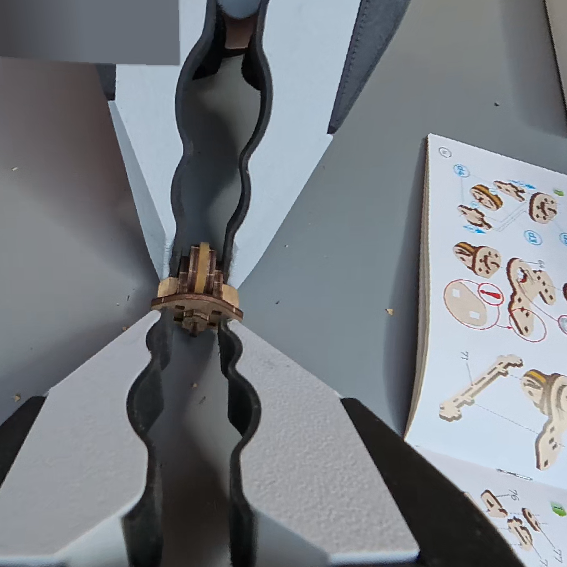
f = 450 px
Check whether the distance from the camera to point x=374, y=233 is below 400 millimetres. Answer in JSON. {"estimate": true}
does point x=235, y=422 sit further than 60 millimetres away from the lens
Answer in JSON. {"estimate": true}
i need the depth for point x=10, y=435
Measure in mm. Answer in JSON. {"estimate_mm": 72}
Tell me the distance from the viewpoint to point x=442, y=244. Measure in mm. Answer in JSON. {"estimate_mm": 205}
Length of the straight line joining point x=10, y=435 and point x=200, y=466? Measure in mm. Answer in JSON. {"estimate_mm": 78}
